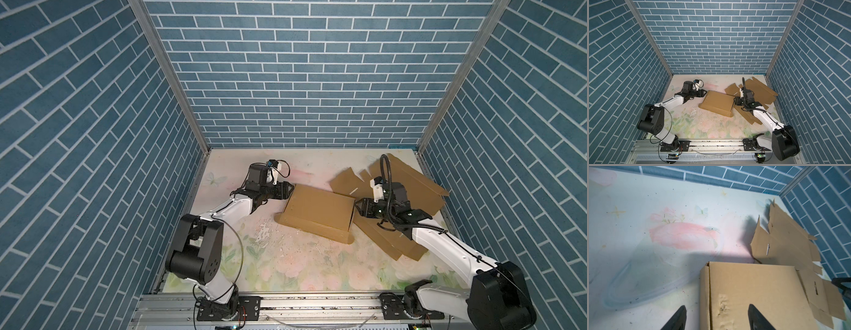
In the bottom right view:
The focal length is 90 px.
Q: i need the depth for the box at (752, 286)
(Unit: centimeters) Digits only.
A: 19.4
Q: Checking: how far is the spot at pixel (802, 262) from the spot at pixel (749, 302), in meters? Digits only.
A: 0.415
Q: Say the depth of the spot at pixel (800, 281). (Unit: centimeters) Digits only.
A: 26.3
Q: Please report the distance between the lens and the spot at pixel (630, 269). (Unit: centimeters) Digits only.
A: 17.1
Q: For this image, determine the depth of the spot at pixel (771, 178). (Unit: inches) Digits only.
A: 19.3
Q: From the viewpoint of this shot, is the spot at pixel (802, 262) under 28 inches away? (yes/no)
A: Yes.
